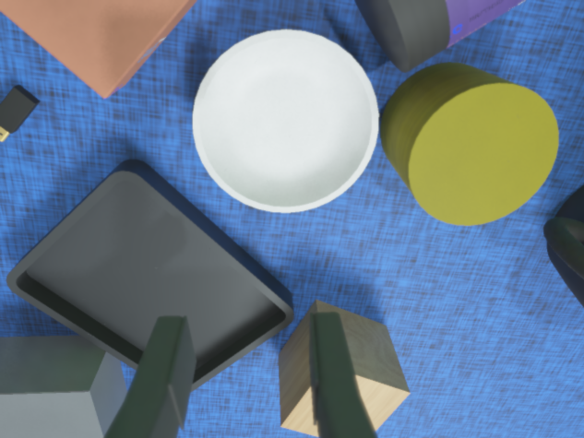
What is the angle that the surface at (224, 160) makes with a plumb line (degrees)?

46 degrees

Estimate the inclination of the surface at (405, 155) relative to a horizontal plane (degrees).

89 degrees

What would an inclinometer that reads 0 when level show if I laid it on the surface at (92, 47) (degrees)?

0 degrees

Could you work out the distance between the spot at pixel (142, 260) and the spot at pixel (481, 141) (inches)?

6.9 in

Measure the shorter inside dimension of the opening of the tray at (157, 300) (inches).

3.5 in

